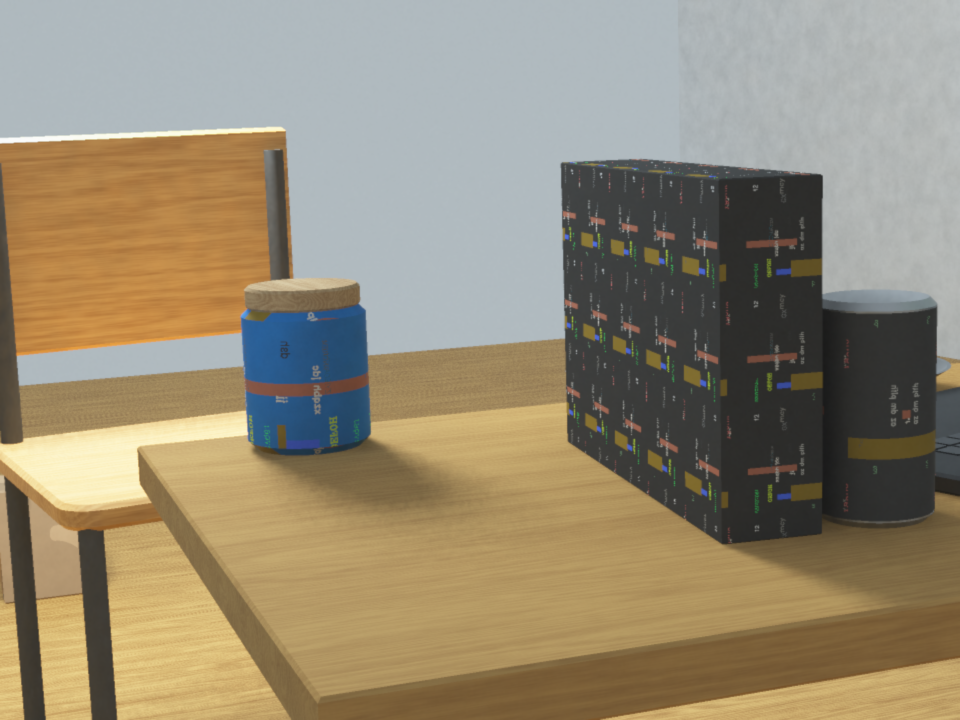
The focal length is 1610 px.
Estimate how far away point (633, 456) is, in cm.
96.8
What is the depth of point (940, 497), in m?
0.92
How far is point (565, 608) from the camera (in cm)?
74.6
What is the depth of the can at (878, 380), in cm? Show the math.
True size ≈ 12.8 cm
Edge pixels: (877, 528), (880, 290)
Size in the image = √((880 - 877)² + (528 - 290)²) = 238 px
Distance = focal length × true size / size in the image = 1610 × 12.8 / 238 = 86.6 cm
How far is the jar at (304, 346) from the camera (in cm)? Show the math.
True size ≈ 12.2 cm
Edge pixels: (301, 278), (311, 454)
Size in the image = √((311 - 301)² + (454 - 278)²) = 176 px
Distance = focal length × true size / size in the image = 1610 × 12.2 / 176 = 111.6 cm
